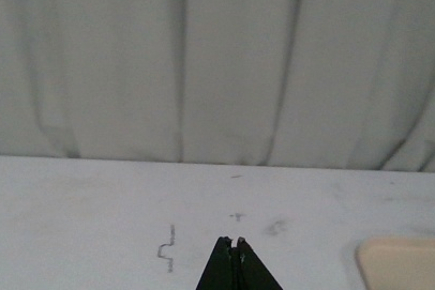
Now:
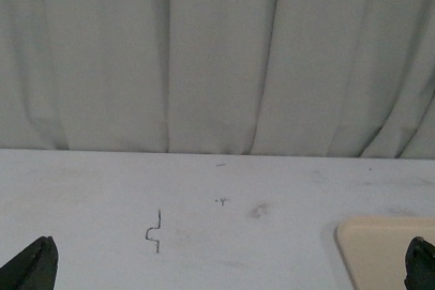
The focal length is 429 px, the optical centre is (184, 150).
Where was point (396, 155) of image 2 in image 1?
[420, 168]
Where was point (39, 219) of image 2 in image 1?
[48, 234]
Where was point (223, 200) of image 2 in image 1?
[238, 215]
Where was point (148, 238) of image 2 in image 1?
[161, 255]
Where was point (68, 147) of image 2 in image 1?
[79, 155]
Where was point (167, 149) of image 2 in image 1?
[181, 159]
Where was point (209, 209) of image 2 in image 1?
[224, 224]
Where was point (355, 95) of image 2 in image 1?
[378, 107]
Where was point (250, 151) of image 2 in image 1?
[266, 162]
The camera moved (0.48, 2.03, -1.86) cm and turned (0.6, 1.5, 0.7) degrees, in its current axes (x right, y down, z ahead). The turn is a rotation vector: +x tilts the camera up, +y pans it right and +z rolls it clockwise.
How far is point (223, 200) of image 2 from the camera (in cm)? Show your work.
Match in image 1: (238, 215)
Lens distortion: small
With the camera's turn undone = (238, 215) rotated by (-0.6, -1.5, -0.7) degrees = (228, 219)
Disparity in y = 219 - 200 = 19 px
Pixels from centre = 219 - 150 = 69 px
Depth = (focal length · move down - pixels from centre · move ahead) / disparity = (429 · 2.03 - 69 · (-1.86)) / 19 = (870.87 - (-128.34)) / 19 = 999.21 / 19 = 52.6 cm
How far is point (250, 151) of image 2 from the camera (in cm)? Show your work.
Match in image 1: (266, 162)
Lens distortion: small
With the camera's turn undone = (266, 162) rotated by (-0.6, -1.5, -0.7) degrees = (255, 166)
Disparity in y = 166 - 151 = 15 px
Pixels from centre = 166 - 150 = 16 px
Depth = (focal length · move down - pixels from centre · move ahead) / disparity = (429 · 2.03 - 16 · (-1.86)) / 15 = (870.87 - (-29.76)) / 15 = 900.63 / 15 = 60.0 cm
